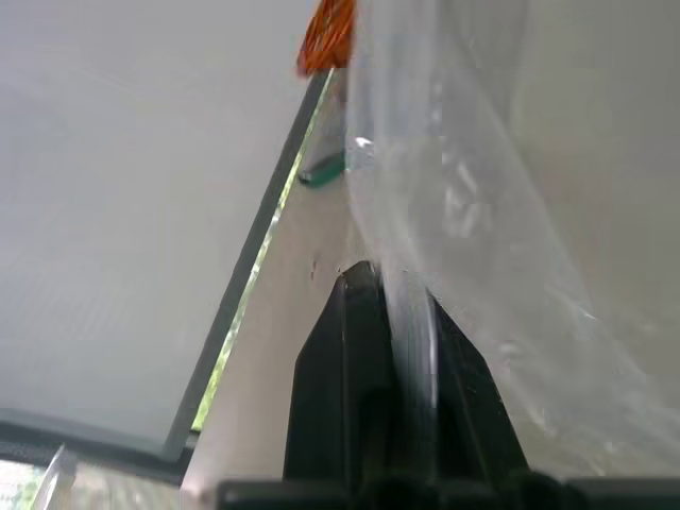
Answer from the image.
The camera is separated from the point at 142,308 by 665 millimeters.
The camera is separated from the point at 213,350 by 729 millimeters.
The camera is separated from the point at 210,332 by 722 millimeters.
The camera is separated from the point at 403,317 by 72 millimeters.
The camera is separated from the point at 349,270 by 84 millimeters.
